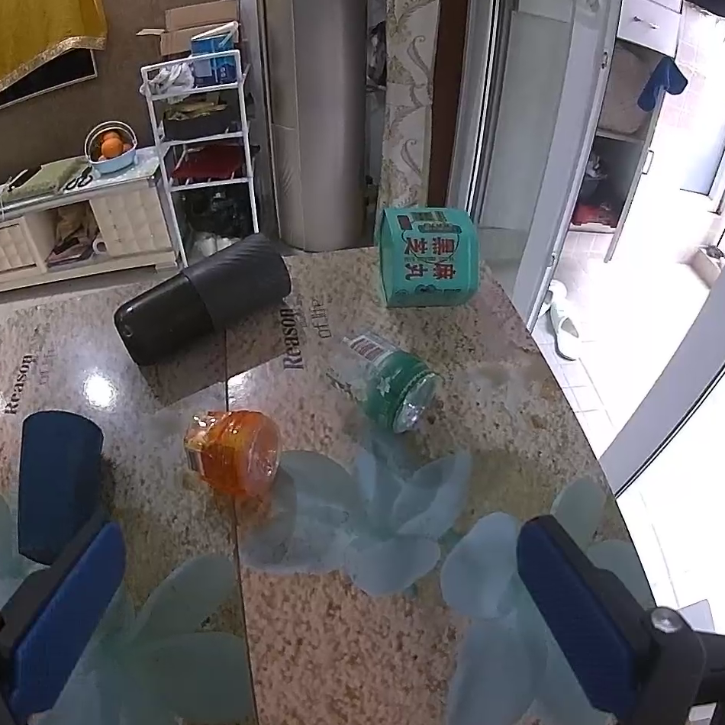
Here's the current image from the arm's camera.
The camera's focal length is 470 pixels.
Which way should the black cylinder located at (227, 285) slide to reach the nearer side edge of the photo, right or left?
Left
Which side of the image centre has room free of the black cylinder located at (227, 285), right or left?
Right
